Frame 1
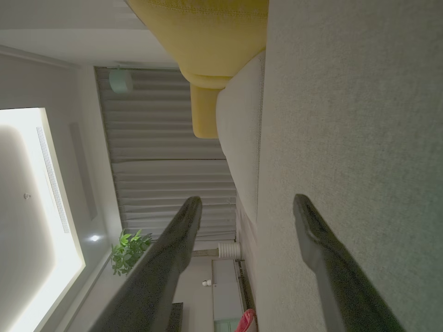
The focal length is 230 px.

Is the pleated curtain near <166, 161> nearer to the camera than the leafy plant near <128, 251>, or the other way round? The leafy plant
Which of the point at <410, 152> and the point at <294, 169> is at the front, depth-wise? The point at <410, 152>
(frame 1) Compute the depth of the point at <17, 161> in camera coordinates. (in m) ~2.49m
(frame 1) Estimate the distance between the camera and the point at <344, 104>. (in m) ~0.16m
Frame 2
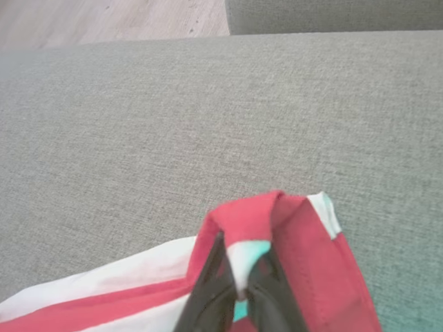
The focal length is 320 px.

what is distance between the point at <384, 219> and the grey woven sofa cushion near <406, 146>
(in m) ~0.03m
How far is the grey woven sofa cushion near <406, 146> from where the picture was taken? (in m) ~0.12m
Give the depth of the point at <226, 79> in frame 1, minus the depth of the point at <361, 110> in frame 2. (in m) 1.57m
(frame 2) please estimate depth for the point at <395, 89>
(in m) ~0.14m
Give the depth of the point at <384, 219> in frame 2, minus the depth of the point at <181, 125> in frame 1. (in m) -3.87m
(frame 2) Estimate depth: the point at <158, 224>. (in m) ~0.15m
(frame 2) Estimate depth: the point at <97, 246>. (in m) ~0.16m
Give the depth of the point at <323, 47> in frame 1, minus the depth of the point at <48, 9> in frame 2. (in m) -1.18m
